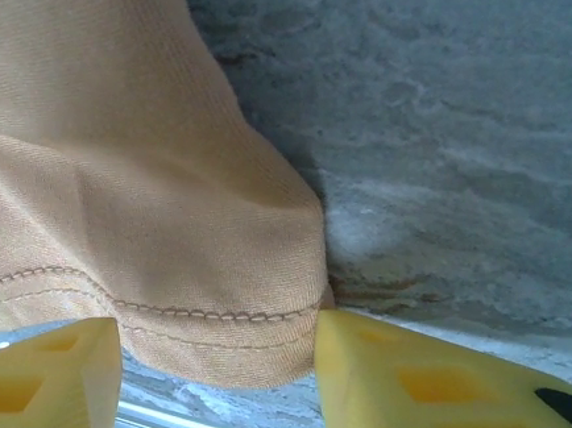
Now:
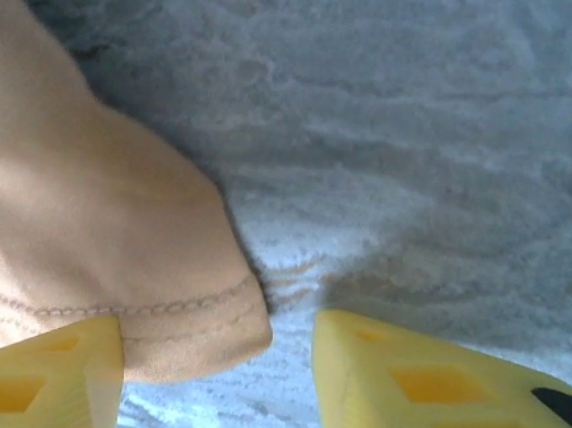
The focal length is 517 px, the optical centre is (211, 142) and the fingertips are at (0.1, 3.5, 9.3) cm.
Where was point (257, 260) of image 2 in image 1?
[357, 271]
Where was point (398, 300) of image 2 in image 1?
[498, 327]
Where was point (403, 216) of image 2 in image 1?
[526, 247]
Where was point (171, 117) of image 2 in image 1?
[303, 128]
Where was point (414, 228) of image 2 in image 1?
[534, 259]
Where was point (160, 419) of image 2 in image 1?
[214, 410]
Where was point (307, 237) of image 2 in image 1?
[416, 256]
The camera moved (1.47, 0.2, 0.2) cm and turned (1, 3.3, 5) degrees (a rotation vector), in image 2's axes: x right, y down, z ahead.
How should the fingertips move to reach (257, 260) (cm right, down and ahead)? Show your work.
Match in image 1: (357, 271)
Lens distortion: small
With the camera's turn undone = (357, 271) rotated by (-1, -3.3, -5) degrees = (337, 267)
Disparity in x = 337 - 257 = 80 px
Pixels from centre = 337 - 211 = 126 px
Depth = (focal length · move right - pixels from centre · move ahead) / disparity = (517 · 1.47 - 126 · 0.2) / 80 = (759.99 - 25.2) / 80 = 734.79 / 80 = 9.2 cm
Right of the camera = (x - centre x) · depth / focal length = (257 - 211) · 9.2 / 517 = 0.8 cm
Down from the camera = (y - centre y) · depth / focal length = (260 - 142) · 9.2 / 517 = 2.1 cm
Offset = (right, down, depth) - fingertips = (0.8, 2.1, 9.2) - (0.1, 3.5, 9.3) = (0.7, -1.4, -0.1) cm
If I closed now, would that point be between the fingertips? maybe
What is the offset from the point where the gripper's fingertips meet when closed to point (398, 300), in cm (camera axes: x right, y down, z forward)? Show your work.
Match in image 1: (498, 327)
Lens distortion: small
With the camera's turn undone = (498, 327) rotated by (-1, -3.3, -5) degrees = (477, 308)
Disparity in x = 477 - 398 = 79 px
Pixels from centre = 477 - 211 = 266 px
Depth = (focal length · move right - pixels from centre · move ahead) / disparity = (517 · 1.47 - 266 · 0.2) / 79 = (759.99 - 53.2) / 79 = 706.79 / 79 = 8.9 cm
Right of the camera = (x - centre x) · depth / focal length = (398 - 211) · 8.9 / 517 = 3.2 cm
Down from the camera = (y - centre y) · depth / focal length = (300 - 142) · 8.9 / 517 = 2.7 cm
Offset = (right, down, depth) - fingertips = (3.2, 2.7, 8.9) - (0.1, 3.5, 9.3) = (3.1, -0.8, -0.4) cm
If I closed now, would that point be between the fingertips? maybe
